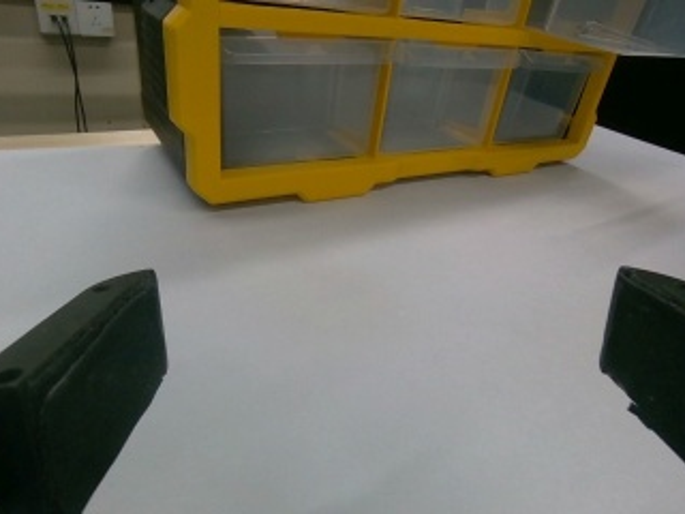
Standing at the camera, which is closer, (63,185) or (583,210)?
(63,185)

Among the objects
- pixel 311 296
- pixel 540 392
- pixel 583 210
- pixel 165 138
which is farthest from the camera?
pixel 583 210

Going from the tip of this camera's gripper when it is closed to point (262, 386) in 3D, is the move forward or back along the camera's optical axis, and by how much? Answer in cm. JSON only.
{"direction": "forward", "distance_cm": 7.0}

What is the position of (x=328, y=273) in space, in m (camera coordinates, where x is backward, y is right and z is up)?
(-0.259, -0.008, -0.009)

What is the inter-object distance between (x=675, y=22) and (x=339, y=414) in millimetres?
361

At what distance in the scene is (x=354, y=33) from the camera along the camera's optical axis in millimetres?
283

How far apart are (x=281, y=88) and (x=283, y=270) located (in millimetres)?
119

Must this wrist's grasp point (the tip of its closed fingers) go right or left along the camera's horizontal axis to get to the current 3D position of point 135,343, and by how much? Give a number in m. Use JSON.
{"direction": "left", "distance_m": 0.043}

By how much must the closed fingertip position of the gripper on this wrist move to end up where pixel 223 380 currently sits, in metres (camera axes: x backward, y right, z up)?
(-0.071, -0.055, -0.042)

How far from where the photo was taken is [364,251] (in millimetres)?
283

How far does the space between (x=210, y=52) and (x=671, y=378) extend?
0.814 feet

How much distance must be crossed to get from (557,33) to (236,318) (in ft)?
0.979

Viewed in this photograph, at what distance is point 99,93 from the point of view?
1496 mm

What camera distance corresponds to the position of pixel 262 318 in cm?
21.9

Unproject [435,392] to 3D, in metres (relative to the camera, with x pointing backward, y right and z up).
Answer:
(-0.193, 0.038, -0.056)

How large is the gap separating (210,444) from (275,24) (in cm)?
21.5

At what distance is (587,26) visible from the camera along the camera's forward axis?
32.3 centimetres

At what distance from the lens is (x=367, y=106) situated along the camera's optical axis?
329 millimetres

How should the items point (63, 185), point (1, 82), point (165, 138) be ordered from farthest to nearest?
point (1, 82) > point (165, 138) > point (63, 185)

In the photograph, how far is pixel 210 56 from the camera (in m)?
0.248

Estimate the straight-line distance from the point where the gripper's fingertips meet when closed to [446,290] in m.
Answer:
0.153

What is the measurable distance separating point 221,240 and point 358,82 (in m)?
0.143

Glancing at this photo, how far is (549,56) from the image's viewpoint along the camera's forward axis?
377 millimetres

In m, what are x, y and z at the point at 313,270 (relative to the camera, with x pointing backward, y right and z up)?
(-0.258, -0.016, -0.008)

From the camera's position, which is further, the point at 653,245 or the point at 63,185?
the point at 653,245

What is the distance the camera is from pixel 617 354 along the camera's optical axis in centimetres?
8.4

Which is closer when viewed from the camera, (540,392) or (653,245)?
(540,392)
